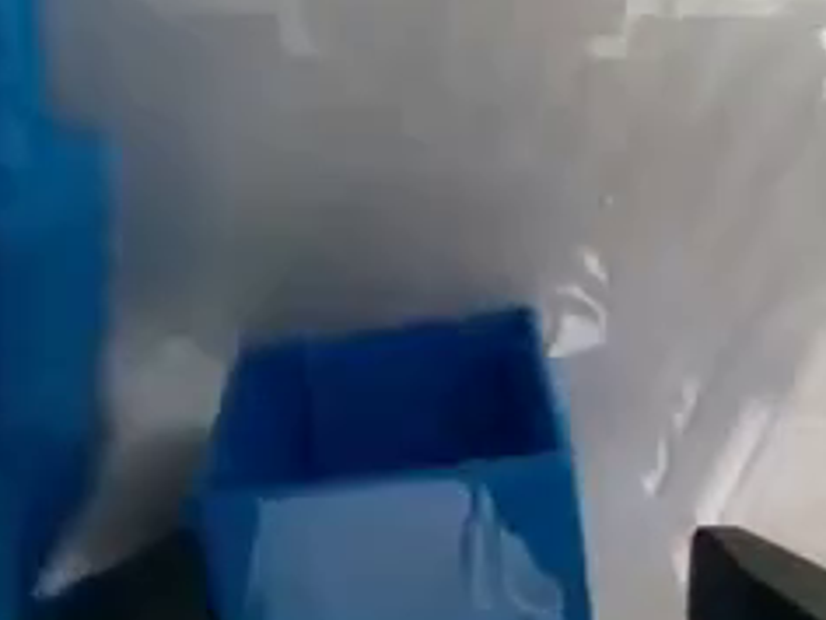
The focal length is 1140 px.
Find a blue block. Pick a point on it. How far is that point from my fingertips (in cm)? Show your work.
Where the fingertips would meet: at (452, 595), depth ~ 10.9 cm
Blue block: at (390, 506), depth ~ 9.1 cm
Forward = object depth - fingertip depth = 9.1 - 10.9 = -1.8 cm
Right of the fingertips ~ -0.7 cm
Down from the fingertips ~ -1.0 cm
Straight-line distance = sqrt(forward**2 + right**2 + down**2) = sqrt((-1.8)**2 + (-0.7)**2 + (-1.0)**2) = 2.2 cm
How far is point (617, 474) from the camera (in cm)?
12.6
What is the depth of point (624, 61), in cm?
10.6
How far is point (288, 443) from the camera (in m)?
0.111
